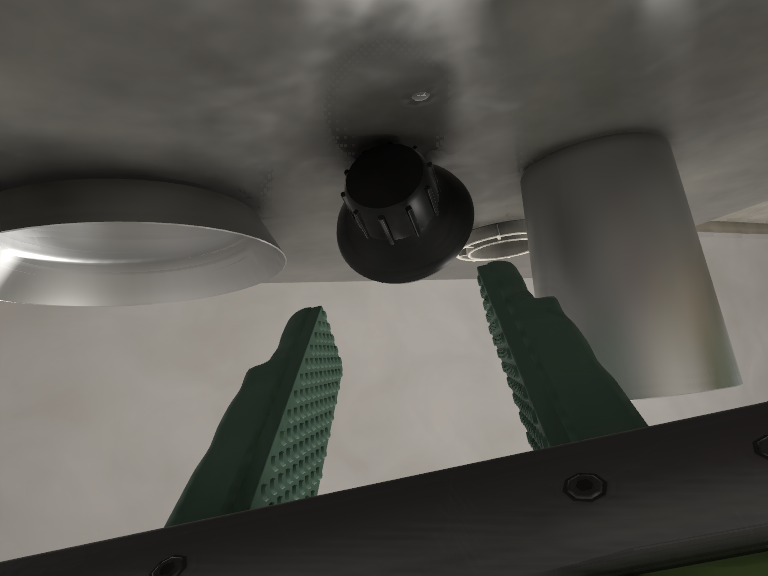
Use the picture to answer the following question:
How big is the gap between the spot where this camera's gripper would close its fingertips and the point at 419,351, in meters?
2.412

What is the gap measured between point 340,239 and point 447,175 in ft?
0.154

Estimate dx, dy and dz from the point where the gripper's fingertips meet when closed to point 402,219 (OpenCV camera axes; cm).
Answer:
(-0.1, -3.3, 0.8)

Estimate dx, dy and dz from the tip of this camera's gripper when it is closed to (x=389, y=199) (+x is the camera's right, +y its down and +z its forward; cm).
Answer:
(-0.6, -3.9, 0.4)

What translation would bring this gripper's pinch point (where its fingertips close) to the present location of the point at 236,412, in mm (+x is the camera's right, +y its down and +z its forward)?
(-40, 18, -57)

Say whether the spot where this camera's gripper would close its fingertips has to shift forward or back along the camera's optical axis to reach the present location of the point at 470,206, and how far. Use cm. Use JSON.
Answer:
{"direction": "forward", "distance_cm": 2.6}

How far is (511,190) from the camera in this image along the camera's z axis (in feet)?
0.897

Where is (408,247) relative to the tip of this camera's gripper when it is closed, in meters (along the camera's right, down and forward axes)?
(0.001, -0.024, 0.018)

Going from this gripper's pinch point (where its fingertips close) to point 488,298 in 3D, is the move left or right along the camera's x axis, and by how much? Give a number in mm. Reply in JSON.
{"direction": "right", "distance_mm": 21}

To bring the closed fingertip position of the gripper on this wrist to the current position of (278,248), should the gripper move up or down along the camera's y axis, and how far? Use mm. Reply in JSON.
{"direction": "up", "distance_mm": 26}

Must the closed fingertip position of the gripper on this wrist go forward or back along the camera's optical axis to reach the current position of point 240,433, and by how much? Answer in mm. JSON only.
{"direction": "back", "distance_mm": 66}

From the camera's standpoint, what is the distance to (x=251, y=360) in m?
2.227

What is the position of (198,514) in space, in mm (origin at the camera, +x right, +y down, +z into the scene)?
(-31, 38, 97)

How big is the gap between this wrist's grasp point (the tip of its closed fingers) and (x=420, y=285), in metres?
2.480

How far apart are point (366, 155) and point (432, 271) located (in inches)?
1.83

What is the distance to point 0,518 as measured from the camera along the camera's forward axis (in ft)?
5.794

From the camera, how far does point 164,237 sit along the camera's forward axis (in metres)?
0.273

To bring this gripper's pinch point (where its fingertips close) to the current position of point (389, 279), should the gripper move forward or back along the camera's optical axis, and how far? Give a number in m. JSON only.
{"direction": "forward", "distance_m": 0.022}

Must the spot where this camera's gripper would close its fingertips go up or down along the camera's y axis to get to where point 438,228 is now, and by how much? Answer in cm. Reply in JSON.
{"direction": "up", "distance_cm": 3.1}

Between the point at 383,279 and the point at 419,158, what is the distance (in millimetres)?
44
